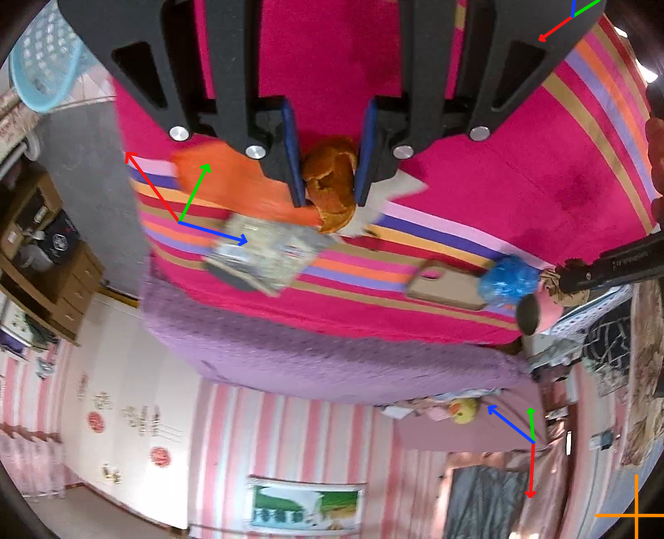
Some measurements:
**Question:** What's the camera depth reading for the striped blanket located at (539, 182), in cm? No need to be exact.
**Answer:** 17

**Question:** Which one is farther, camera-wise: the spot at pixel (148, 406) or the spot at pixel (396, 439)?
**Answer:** spot at pixel (396, 439)

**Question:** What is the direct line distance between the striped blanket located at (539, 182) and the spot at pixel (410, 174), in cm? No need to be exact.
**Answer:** 14

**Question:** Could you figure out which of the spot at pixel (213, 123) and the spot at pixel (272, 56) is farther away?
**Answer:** spot at pixel (272, 56)

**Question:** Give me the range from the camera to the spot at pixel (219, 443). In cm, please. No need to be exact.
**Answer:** 207

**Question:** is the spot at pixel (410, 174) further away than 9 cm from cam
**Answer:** Yes.

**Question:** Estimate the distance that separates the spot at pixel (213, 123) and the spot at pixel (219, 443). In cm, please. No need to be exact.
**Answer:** 302

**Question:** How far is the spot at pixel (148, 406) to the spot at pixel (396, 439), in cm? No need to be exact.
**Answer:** 275

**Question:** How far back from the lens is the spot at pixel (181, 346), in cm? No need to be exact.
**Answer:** 98

